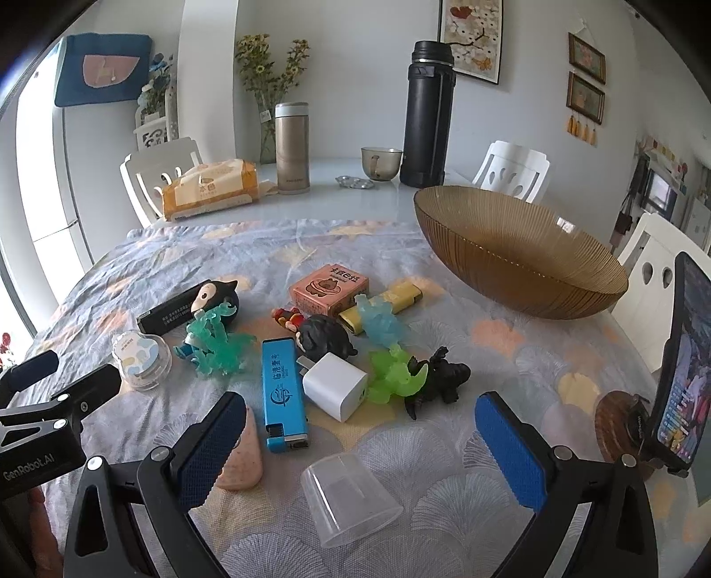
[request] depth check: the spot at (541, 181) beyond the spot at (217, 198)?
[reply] Yes.
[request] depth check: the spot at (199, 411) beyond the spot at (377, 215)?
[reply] No.
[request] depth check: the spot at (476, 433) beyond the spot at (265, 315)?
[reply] No.
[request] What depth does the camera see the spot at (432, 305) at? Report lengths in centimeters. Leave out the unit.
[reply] 24.3
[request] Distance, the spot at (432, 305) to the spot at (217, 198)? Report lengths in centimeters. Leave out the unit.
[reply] 42.3
